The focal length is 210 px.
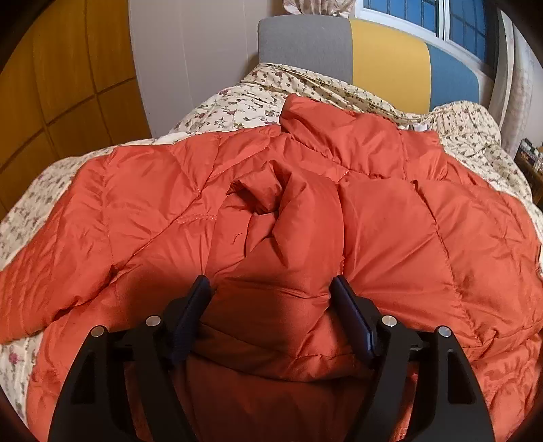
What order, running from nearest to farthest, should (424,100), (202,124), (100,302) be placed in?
1. (100,302)
2. (202,124)
3. (424,100)

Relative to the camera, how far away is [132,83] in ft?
3.122

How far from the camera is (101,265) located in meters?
0.089

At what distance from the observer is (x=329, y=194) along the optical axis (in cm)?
12.7

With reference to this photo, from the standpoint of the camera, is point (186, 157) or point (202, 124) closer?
point (186, 157)

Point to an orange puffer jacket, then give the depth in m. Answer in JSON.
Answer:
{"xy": [390, 238], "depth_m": 0.121}

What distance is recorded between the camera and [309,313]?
0.088m

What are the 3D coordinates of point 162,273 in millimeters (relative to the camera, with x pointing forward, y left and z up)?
(100, 58, -24)

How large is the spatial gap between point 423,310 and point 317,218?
8.8cm

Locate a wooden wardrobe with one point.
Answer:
[68,68]

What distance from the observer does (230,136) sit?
0.193m

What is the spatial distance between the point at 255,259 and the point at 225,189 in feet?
0.199

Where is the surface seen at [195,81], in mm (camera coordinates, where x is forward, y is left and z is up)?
(1014, 472, 916)

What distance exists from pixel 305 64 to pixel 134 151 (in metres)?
0.790

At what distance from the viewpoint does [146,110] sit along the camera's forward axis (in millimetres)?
1189

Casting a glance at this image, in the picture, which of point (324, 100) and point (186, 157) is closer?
point (186, 157)

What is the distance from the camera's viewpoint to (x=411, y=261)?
0.112 meters

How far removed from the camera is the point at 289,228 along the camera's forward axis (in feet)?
0.341

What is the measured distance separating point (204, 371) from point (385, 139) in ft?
0.771
